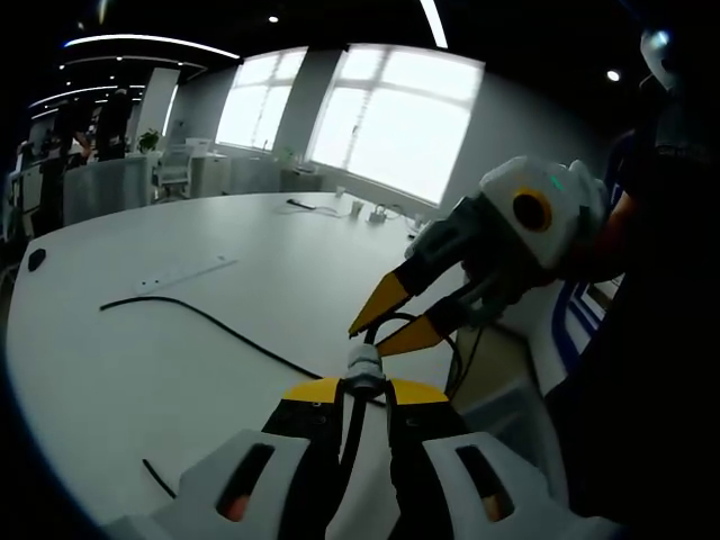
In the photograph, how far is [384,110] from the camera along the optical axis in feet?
7.242

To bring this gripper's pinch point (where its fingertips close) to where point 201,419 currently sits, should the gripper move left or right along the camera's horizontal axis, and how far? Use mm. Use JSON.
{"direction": "left", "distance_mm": 212}

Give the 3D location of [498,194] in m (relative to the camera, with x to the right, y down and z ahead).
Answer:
(0.087, -0.050, 0.130)

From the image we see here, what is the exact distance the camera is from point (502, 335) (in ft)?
7.568

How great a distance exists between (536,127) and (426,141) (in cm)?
118.8

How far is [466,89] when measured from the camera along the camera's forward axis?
5.743 ft

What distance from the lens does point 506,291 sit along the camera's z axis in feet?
0.482

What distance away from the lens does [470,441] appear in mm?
53

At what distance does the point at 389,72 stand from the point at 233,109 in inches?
116.53

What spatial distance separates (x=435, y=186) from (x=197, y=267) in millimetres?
2272

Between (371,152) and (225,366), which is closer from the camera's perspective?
(225,366)

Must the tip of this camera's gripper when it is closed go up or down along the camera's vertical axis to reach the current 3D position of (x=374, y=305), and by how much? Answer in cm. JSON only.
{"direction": "up", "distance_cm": 3.7}

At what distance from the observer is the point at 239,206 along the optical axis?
3.154ft

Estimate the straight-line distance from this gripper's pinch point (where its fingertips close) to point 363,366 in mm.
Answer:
11

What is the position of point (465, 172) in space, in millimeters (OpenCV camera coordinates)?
(987, -972, 2033)

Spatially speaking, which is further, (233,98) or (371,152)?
(233,98)

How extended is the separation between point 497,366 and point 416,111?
264.7 cm

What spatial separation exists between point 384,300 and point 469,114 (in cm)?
256.1

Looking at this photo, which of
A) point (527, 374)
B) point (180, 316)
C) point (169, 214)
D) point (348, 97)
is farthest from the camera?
point (348, 97)

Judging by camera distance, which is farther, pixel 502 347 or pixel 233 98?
pixel 233 98

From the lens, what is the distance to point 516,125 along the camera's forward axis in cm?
163.1

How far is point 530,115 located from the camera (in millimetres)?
1520

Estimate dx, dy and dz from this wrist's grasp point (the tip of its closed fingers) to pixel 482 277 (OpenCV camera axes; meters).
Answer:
(0.081, -0.055, 0.040)

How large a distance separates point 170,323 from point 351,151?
2.670 meters

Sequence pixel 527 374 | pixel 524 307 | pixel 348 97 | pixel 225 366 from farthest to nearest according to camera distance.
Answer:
1. pixel 348 97
2. pixel 524 307
3. pixel 527 374
4. pixel 225 366

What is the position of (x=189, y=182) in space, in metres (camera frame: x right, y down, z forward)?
(-2.417, -1.240, 2.477)

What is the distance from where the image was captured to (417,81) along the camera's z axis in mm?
1932
